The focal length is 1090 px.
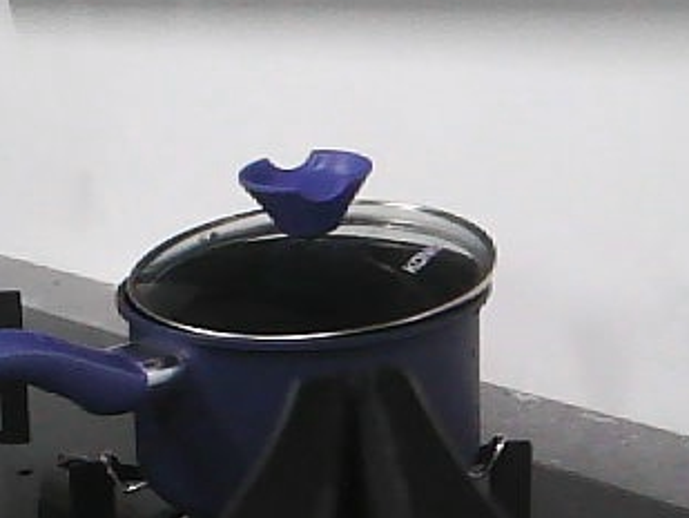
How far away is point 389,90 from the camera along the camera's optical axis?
0.783m

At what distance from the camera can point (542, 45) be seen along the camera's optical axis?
69.4 centimetres

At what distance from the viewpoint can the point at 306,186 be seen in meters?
0.475

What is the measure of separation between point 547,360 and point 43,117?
1.890 feet

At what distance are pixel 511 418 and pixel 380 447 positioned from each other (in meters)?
0.643

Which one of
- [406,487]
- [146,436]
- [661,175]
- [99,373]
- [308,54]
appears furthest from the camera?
[308,54]

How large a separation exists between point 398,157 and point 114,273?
369 millimetres

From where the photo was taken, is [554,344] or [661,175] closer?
[661,175]

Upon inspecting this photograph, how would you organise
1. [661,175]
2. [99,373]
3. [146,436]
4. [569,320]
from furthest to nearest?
1. [569,320]
2. [661,175]
3. [146,436]
4. [99,373]

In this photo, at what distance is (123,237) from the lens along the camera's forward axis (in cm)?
102.0

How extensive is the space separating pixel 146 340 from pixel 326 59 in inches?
16.22

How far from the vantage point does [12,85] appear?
1.091m

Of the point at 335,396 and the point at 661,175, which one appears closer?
the point at 335,396

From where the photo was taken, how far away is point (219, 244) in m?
0.531

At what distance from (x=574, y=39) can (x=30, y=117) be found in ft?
2.005

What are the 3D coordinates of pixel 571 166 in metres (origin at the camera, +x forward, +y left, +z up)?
(0.700, -0.147, 0.060)

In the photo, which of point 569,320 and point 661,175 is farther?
point 569,320

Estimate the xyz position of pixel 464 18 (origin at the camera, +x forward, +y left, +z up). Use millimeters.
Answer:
(729, -82, 163)

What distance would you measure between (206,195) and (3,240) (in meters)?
0.326

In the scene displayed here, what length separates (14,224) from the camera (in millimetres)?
1137

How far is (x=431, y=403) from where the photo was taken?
45.4 cm

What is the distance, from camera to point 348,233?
52.2cm

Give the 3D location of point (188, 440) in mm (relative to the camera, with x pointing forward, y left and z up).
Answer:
(450, 63, -72)
